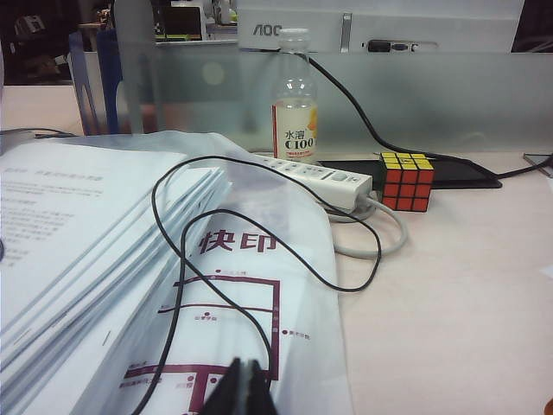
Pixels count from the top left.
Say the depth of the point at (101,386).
21.2cm.
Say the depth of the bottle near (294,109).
53.6cm.
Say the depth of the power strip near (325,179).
47.9cm.
